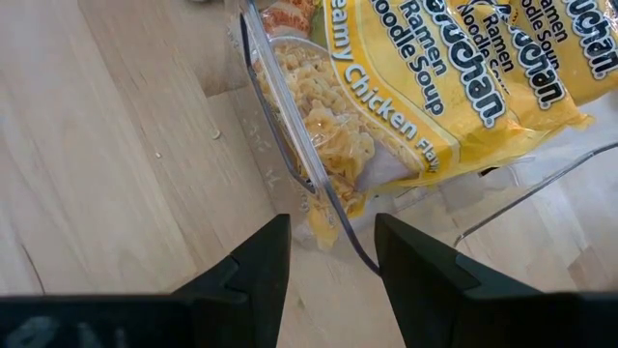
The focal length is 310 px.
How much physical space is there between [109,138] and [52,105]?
3.3 cm

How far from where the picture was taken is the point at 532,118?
0.200m

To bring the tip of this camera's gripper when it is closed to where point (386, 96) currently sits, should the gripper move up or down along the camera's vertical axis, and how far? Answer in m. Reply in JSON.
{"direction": "up", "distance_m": 0.055}

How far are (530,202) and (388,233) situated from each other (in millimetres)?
258

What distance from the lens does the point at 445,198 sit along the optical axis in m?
0.250

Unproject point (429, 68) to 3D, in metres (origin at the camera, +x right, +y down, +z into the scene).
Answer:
(0.058, -0.051, 0.149)

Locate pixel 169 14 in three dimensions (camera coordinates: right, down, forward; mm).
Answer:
(-90, -104, 202)

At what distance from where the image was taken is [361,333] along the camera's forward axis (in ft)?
0.680

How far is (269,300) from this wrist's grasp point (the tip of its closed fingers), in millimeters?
44

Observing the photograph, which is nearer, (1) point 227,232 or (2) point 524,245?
(1) point 227,232

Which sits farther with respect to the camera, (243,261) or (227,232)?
(227,232)

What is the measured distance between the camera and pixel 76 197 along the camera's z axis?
0.551 feet

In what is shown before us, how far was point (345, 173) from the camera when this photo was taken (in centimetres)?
14.8

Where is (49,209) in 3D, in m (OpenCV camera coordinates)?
(-0.136, 0.018, 0.163)

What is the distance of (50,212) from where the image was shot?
0.163 meters

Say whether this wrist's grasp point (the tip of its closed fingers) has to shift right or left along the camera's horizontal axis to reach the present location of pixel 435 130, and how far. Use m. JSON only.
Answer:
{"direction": "right", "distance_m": 0.050}

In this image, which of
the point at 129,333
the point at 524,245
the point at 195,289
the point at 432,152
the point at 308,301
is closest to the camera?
the point at 129,333

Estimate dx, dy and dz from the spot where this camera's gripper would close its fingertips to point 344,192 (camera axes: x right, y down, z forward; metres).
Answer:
(0.007, -0.010, 0.040)

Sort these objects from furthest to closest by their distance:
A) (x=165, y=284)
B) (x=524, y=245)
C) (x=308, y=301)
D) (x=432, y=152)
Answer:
(x=524, y=245)
(x=308, y=301)
(x=165, y=284)
(x=432, y=152)

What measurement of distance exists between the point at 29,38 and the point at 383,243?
0.218 meters

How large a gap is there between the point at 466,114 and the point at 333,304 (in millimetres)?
140

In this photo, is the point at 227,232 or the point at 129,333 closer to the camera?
the point at 129,333

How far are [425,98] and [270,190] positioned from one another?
10.8 cm

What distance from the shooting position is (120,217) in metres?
0.173

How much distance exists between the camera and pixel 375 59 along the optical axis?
147 millimetres

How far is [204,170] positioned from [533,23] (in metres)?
0.232

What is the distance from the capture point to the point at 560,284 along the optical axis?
0.907 feet
